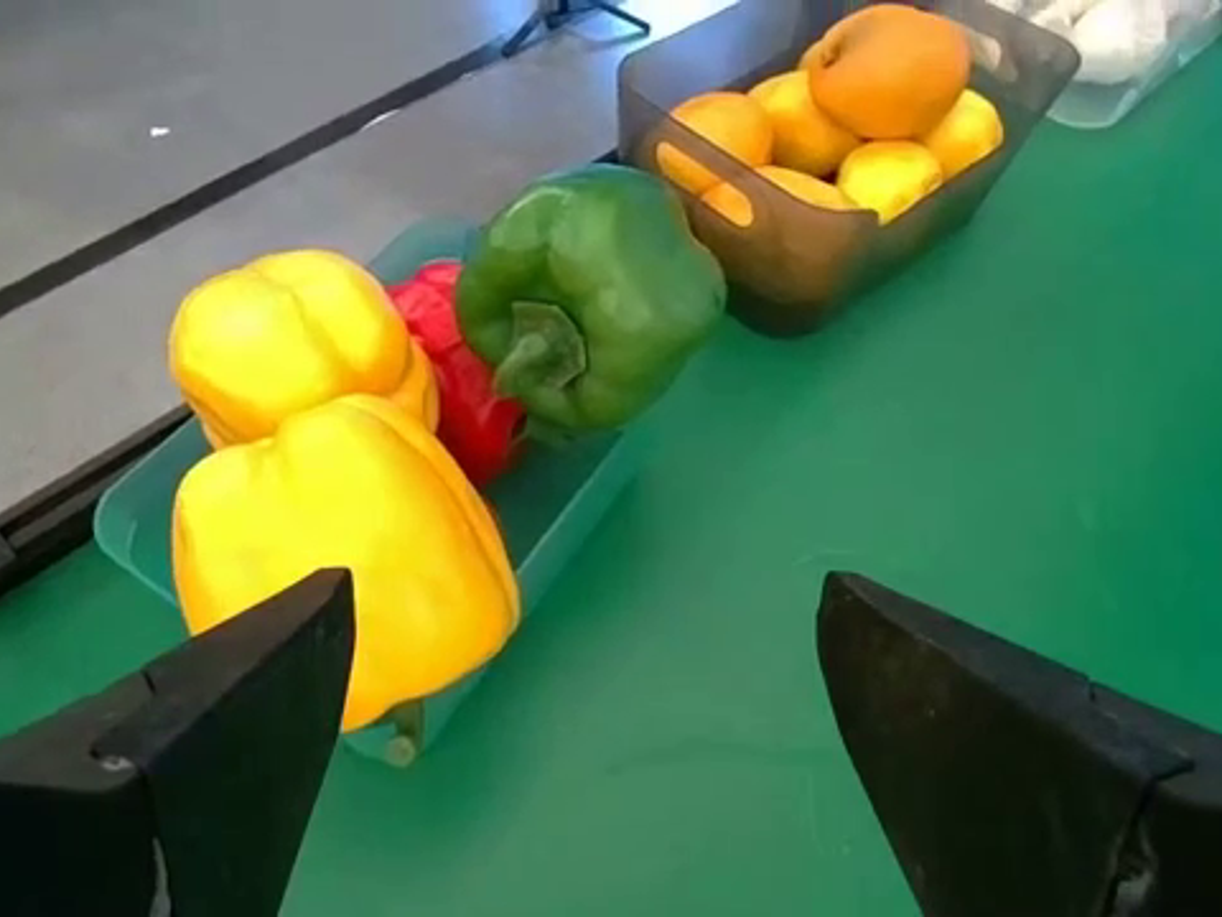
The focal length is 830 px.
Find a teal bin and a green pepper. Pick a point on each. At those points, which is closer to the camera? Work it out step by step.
Teal bin: at (131, 536), depth ≈ 26.2 cm
Green pepper: at (594, 289), depth ≈ 23.2 cm
Comparison: 23.2 < 26.2
Answer: green pepper
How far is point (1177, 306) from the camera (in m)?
0.403
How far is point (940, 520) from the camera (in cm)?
33.6
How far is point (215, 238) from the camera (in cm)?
167.7
